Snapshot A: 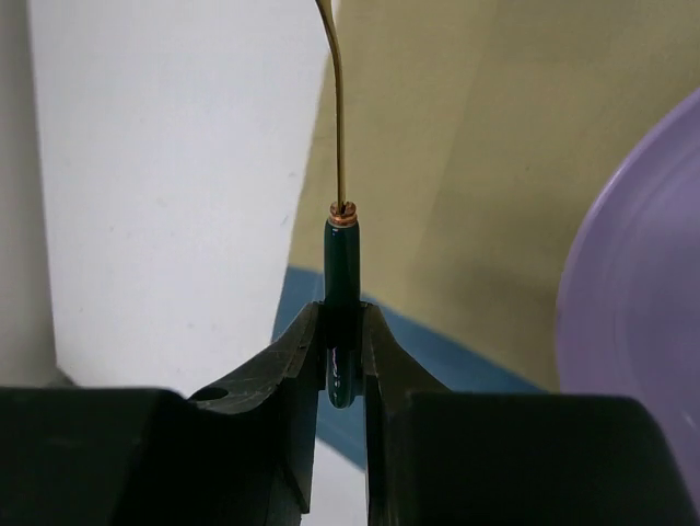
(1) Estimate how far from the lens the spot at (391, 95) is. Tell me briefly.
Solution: Roughly 19.3cm from the viewpoint.
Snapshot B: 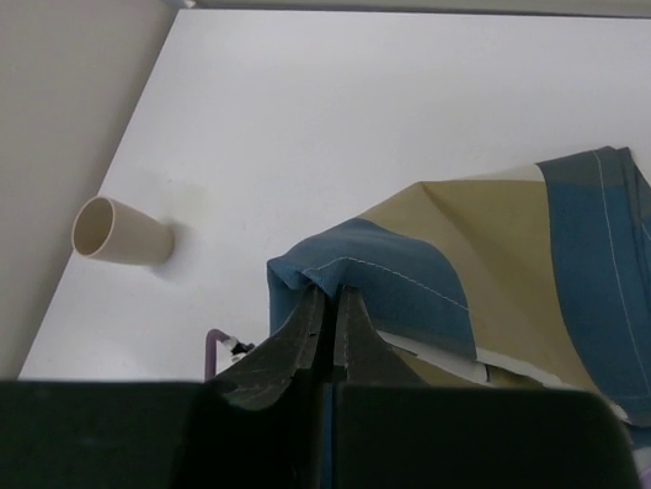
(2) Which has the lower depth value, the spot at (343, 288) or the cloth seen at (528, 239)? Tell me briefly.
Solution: Looks like the spot at (343, 288).
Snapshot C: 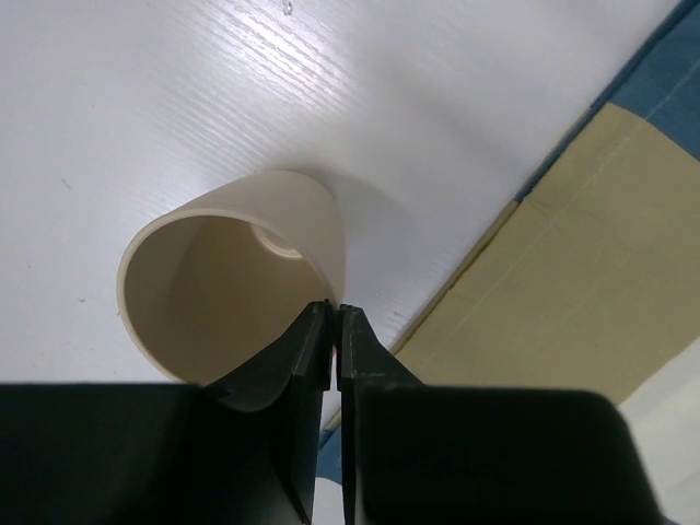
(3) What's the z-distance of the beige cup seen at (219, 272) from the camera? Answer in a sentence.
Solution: It's about 20.7cm away.
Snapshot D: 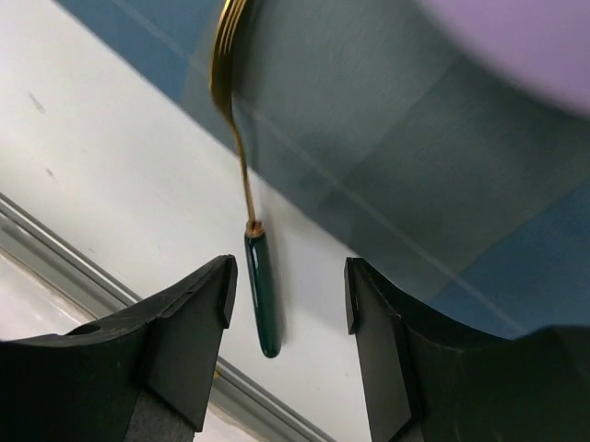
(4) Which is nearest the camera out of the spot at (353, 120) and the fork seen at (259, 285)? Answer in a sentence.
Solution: That's the spot at (353, 120).
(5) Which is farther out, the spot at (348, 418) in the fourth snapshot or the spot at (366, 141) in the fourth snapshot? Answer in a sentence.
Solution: The spot at (348, 418) in the fourth snapshot is farther.
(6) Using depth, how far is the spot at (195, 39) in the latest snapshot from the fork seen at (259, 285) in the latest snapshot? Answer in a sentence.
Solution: My estimate is 11.2cm.
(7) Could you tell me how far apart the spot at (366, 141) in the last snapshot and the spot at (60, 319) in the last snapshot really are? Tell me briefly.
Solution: Estimated: 26.5cm.
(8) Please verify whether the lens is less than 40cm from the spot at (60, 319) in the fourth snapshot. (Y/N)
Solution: Y
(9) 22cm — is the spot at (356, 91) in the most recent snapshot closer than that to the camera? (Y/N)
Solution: Y
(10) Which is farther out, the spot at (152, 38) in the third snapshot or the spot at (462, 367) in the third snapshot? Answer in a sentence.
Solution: The spot at (462, 367) in the third snapshot is further.
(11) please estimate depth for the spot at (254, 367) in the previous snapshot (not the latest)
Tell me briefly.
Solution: 9.0cm from the camera.
